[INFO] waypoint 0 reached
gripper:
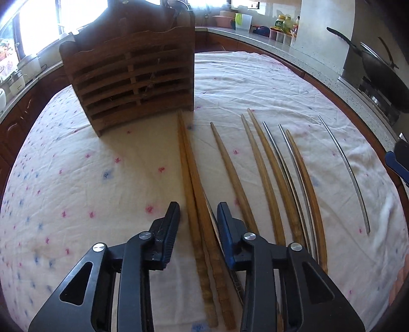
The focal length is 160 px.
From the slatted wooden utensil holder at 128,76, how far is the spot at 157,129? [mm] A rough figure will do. Somewhere around 74 millimeters.
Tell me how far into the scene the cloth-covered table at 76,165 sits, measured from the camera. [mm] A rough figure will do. That's 150 millimeters.
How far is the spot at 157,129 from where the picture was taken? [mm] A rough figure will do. 182 millimeters or so.
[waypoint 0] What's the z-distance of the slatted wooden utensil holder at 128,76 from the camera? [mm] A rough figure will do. The slatted wooden utensil holder at 128,76 sits about 140 millimeters away.
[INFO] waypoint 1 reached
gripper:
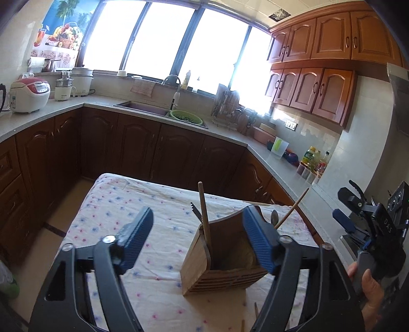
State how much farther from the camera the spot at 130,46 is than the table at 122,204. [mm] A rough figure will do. Close to 975 millimeters.
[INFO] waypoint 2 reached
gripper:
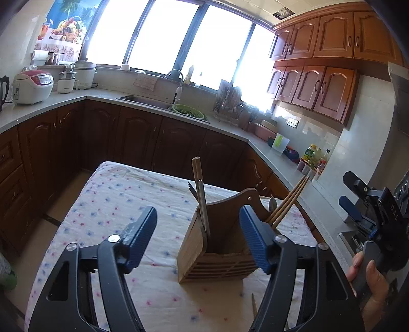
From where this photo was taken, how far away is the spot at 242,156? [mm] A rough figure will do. About 1299 millimeters from the camera.
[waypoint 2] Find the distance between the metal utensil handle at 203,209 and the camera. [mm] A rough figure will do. Roughly 172 millimeters from the viewpoint.
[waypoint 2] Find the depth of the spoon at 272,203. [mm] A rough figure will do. That's 255 millimeters.
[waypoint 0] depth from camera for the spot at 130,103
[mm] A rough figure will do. Depth: 169 millimeters.
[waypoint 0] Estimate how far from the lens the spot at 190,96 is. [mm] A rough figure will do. That's 191 millimeters.
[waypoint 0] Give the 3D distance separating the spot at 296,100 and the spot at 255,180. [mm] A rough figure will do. roughly 234 millimeters
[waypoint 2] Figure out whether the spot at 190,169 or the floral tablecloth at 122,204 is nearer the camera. The floral tablecloth at 122,204, I think.
